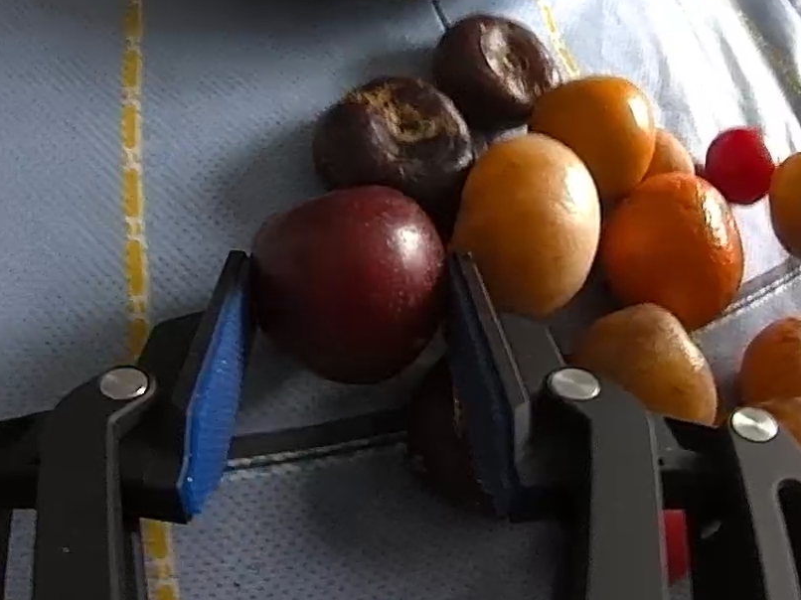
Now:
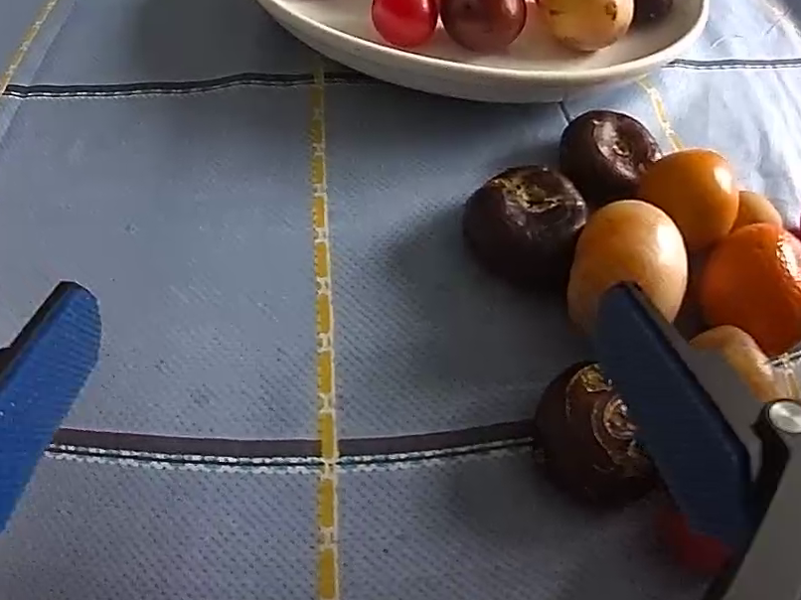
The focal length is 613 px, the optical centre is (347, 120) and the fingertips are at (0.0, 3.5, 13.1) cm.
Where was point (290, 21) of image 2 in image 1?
out of view
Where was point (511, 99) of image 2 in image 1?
out of view
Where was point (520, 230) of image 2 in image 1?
[390, 166]
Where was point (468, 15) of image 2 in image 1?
out of view
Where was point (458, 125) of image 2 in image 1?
[308, 18]
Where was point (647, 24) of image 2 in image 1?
out of view
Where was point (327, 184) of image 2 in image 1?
[141, 88]
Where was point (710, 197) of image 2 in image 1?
[624, 138]
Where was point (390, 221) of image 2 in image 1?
[219, 139]
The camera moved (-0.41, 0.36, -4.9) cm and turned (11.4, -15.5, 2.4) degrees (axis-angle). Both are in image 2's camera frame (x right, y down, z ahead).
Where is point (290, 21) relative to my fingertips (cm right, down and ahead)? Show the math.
In image 1: out of view, so can't triangulate
Depth ≈ 24.7 cm
Right of the camera = (x − centre x) × depth ÷ focal length = (290 − 347) × 24.7 ÷ 613 = -2.3 cm
Down from the camera = (y − centre y) × depth ÷ focal length = (21 − 120) × 24.7 ÷ 613 = -4.0 cm
Offset = (right, down, depth) − fingertips = (-2.3, -4.0, 24.7) − (0.0, 3.5, 13.1) = (-2.3, -7.5, 11.6) cm
Between the fingers? no
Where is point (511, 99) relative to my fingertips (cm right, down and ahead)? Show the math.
In image 1: out of view, so can't triangulate
Depth ≈ 23.4 cm
Right of the camera = (x − centre x) × depth ÷ focal length = (511 − 347) × 23.4 ÷ 613 = 6.3 cm
Down from the camera = (y − centre y) × depth ÷ focal length = (99 − 120) × 23.4 ÷ 613 = -0.8 cm
Offset = (right, down, depth) − fingertips = (6.3, -0.8, 23.4) − (0.0, 3.5, 13.1) = (6.3, -4.3, 10.3) cm
Between the fingers? no
